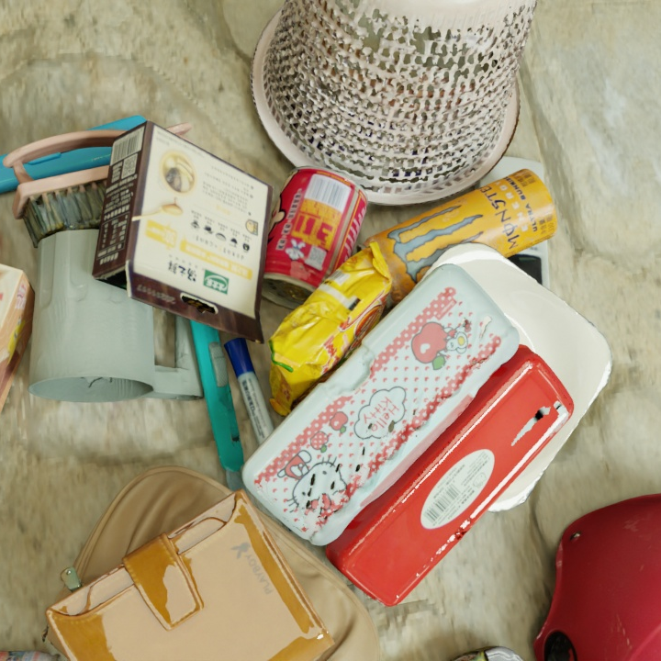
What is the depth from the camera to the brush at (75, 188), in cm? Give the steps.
Edge pixels: (6, 167), (110, 167)
Real size across the view ≈ 7.6 cm
Apparent size = 110 - 6 = 104 px
Focal length ≈ 840 px
Depth = focal length * real size / apparent size = 840 * 7.6 / 104 = 61.4 cm
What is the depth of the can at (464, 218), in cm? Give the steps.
Edge pixels: (386, 264), (551, 197)
Real size across the view ≈ 13.6 cm
Apparent size = sqrt((551 - 386)^2 + (264 - 197)^2) = 178 px
Depth = focal length * real size / apparent size = 840 * 13.6 / 178 = 64.2 cm
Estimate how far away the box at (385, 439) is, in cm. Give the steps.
Edge pixels: (515, 324), (310, 542)
Real size across the view ≈ 20.1 cm
Apparent size = sqrt((515 - 310)^2 + (542 - 324)^2) = 299 px
Depth = focal length * real size / apparent size = 840 * 20.1 / 299 = 56.5 cm
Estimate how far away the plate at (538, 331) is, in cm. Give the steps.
Edge pixels: (460, 244), (525, 501)
Real size across the view ≈ 19.8 cm
Apparent size = sqrt((525 - 460)^2 + (501 - 244)^2) = 265 px
Depth = focal length * real size / apparent size = 840 * 19.8 / 265 = 62.8 cm
